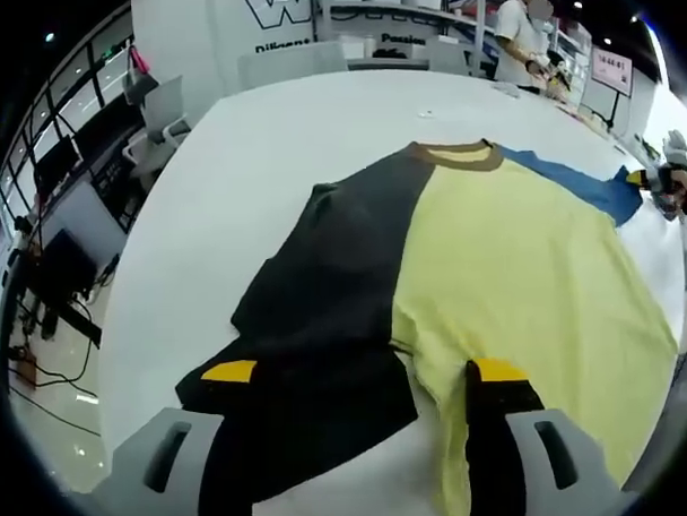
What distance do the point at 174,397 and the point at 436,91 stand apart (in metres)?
0.734

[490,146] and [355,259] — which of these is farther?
[490,146]

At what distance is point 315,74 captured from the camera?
0.756m

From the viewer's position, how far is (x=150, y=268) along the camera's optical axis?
177mm

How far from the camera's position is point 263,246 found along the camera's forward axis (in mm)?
180

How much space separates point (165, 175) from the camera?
0.298m

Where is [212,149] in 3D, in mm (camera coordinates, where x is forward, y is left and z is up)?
(322, 215, 176)

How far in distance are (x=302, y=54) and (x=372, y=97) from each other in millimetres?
591

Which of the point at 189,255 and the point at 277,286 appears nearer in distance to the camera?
the point at 277,286

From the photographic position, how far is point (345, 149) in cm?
26.3

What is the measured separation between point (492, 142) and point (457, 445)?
373mm

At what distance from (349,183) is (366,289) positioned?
113mm

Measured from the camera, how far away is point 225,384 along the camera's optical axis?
0.263 ft

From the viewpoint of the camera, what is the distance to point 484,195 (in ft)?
0.632

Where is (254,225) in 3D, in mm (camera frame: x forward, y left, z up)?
(195, 76, 28)

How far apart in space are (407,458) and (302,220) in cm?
17.1

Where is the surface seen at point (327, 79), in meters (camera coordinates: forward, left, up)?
(0.598, 0.057, 0.555)

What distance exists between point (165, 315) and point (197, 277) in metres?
0.042

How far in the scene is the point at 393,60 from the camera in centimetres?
145.5

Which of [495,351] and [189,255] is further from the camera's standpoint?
[189,255]

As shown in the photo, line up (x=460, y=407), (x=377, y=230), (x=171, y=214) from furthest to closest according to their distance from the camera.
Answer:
(x=171, y=214), (x=377, y=230), (x=460, y=407)

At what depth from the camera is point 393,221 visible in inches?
6.91

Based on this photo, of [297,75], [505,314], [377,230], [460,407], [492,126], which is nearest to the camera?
[460,407]
